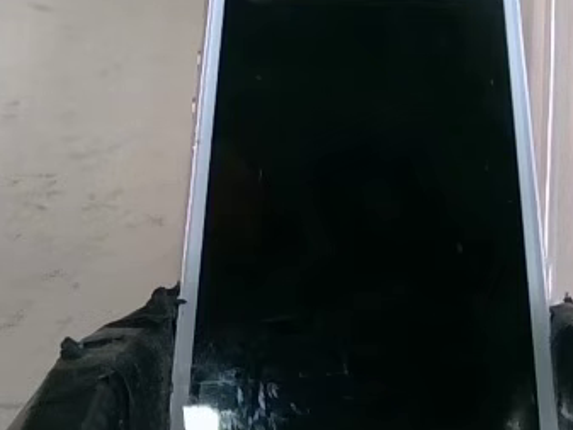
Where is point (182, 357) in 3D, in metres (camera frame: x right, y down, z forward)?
(-0.015, 0.021, 0.095)

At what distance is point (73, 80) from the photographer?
13.2cm

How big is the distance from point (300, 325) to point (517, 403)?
3.2 centimetres

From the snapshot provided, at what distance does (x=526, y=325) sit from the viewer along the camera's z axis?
0.315ft

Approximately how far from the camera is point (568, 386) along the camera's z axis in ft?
0.294

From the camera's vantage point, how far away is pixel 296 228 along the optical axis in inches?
4.07

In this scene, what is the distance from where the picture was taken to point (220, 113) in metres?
0.112

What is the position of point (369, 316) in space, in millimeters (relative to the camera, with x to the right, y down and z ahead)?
(12, 15, 97)

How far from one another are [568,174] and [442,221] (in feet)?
0.136

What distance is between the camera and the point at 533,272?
0.326 feet

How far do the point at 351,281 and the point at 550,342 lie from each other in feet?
0.098

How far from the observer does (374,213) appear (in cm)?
10.4

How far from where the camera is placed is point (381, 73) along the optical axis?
0.375 ft

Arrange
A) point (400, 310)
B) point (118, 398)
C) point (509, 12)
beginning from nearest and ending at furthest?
point (118, 398), point (400, 310), point (509, 12)

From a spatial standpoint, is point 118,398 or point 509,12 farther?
point 509,12

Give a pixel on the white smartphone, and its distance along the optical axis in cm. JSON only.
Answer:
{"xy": [359, 238], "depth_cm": 10.2}

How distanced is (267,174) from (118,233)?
34 millimetres

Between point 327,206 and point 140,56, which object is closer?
point 327,206
